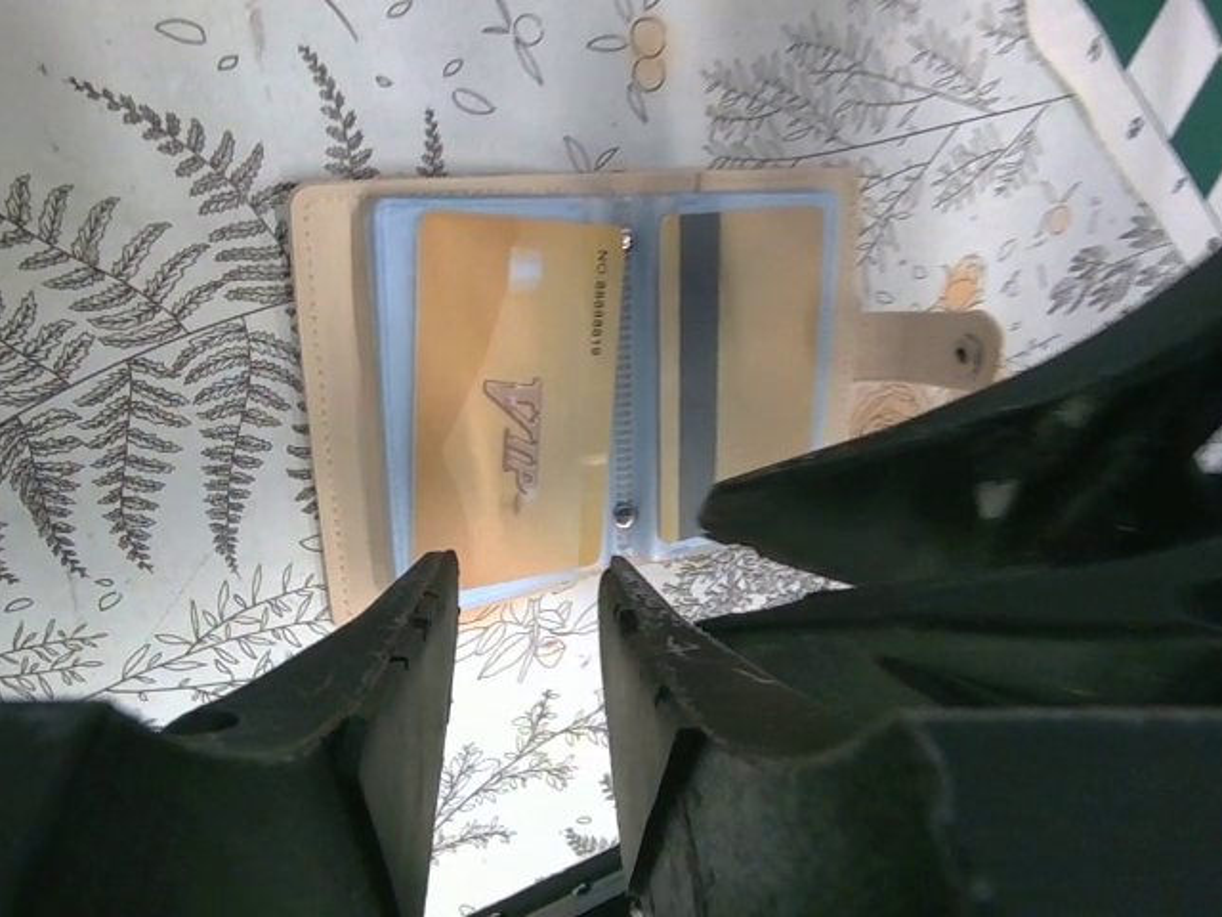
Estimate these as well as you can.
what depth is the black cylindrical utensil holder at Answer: no black cylindrical utensil holder in this image
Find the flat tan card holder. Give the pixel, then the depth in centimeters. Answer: (319, 383), 18.3 cm
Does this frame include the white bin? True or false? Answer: false
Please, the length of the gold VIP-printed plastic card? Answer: 8.7 cm
